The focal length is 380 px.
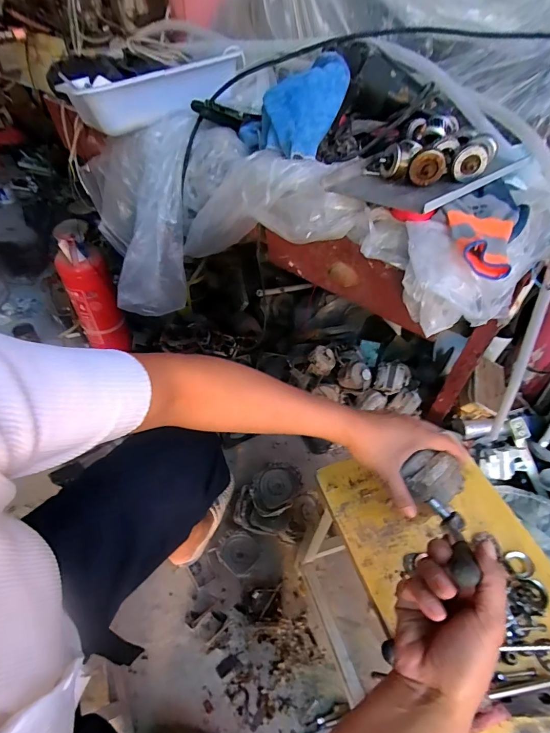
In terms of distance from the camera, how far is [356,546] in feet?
1.567

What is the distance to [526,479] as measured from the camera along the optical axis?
0.978 metres

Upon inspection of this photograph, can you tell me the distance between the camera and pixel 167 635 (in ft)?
2.428

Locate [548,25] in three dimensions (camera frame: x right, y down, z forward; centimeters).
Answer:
(43.4, -53.9, 67.3)

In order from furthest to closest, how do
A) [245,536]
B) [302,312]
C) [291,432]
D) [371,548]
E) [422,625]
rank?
[302,312] > [245,536] > [371,548] > [291,432] > [422,625]

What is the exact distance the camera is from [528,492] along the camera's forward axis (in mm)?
918

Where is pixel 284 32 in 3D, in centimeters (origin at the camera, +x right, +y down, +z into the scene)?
(1.5, -63.5, 78.3)

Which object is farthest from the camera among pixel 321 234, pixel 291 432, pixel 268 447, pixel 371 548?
pixel 268 447

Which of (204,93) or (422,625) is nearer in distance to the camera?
(422,625)

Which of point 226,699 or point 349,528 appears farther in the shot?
point 226,699

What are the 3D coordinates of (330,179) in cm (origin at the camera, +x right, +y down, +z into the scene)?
(7.8, -26.2, 56.6)

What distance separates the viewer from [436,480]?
0.437 meters

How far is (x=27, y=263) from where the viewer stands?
147.8 centimetres

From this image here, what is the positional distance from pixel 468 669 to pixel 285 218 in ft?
1.843

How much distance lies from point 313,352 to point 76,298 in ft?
2.238

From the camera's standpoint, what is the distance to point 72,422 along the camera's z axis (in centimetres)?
24.9

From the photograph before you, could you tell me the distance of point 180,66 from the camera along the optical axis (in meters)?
0.686

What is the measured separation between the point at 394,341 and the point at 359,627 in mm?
827

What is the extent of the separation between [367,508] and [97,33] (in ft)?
4.524

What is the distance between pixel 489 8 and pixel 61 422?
3.075ft

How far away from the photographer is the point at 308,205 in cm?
56.3

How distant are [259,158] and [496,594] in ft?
1.993
